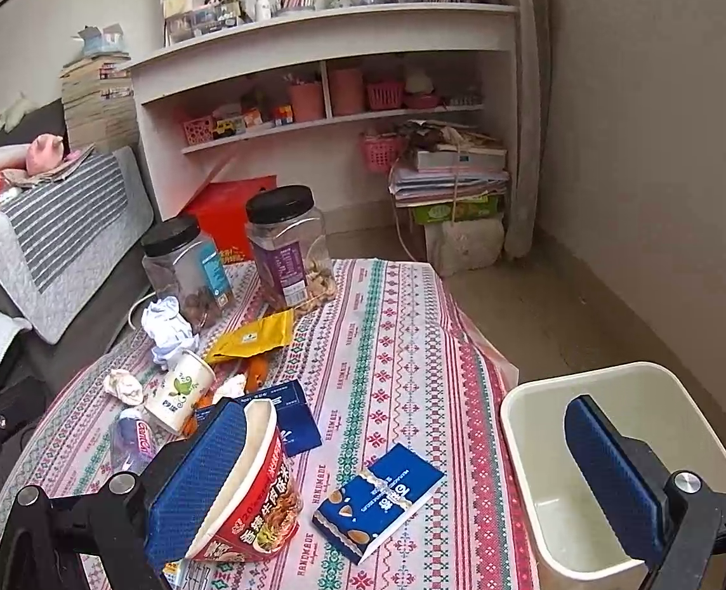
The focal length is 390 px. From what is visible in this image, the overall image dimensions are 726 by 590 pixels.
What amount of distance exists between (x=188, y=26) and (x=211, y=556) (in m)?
1.301

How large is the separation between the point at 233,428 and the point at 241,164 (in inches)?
53.41

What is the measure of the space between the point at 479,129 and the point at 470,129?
59 mm

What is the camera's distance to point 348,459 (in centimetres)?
34.2

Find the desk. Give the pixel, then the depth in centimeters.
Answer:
(396, 323), 50.0 centimeters

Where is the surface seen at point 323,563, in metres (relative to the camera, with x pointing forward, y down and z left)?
(0.260, 0.215, 0.038)

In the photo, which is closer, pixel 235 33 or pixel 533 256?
pixel 235 33

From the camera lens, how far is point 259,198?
525 mm

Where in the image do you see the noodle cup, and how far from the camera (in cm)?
(255, 494), 24.1 cm

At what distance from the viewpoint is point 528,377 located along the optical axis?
2.400 ft

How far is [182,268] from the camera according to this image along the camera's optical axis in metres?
0.504

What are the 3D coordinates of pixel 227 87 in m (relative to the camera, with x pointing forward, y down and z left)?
(1.127, -0.687, 0.473)

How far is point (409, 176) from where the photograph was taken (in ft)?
3.306

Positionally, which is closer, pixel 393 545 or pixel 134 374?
pixel 393 545

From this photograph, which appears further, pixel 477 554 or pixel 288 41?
pixel 288 41

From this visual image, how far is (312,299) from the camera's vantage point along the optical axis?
1.837ft

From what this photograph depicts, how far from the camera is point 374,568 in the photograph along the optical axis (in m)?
0.250

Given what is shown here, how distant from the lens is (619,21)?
0.532 meters

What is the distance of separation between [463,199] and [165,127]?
886 mm

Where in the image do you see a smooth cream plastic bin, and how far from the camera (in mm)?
[668, 426], 331 mm
